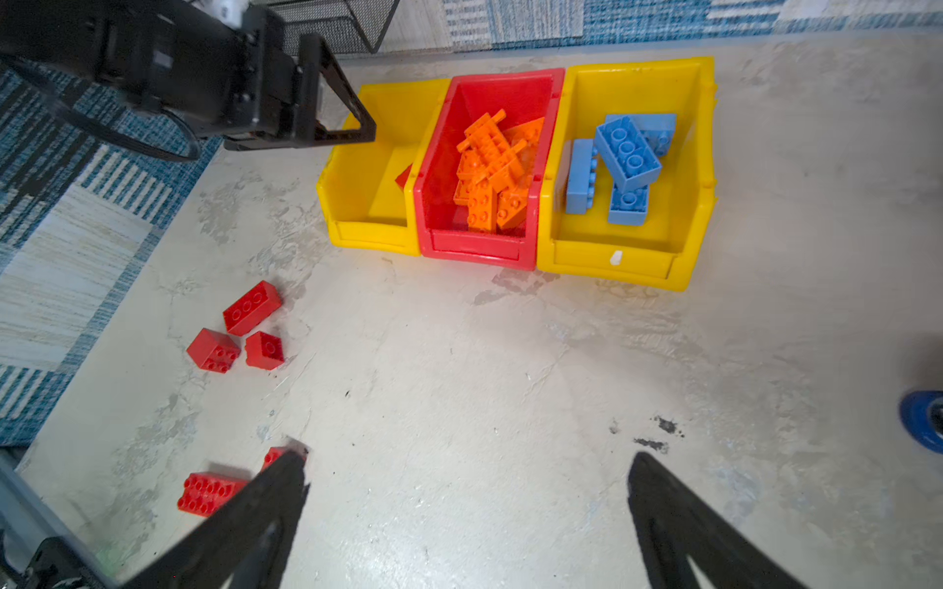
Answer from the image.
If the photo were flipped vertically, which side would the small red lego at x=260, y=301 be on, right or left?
left
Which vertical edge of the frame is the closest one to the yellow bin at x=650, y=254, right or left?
right
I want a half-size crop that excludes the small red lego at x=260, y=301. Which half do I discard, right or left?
left
